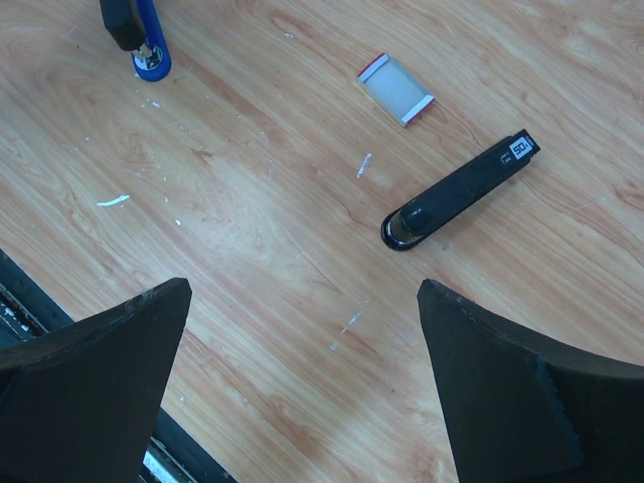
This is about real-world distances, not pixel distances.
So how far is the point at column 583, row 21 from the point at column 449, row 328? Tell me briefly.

About 41.0 cm.

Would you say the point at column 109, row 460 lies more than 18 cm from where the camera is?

no

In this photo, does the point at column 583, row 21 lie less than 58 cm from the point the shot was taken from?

yes

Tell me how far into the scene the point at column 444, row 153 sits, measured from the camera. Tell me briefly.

Roughly 36.9 cm.

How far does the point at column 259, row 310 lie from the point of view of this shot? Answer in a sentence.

Its depth is about 36.3 cm.

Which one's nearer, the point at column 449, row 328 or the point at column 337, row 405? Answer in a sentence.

That would be the point at column 449, row 328.

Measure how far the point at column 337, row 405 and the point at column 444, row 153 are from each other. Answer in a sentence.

I get 25.1 cm.

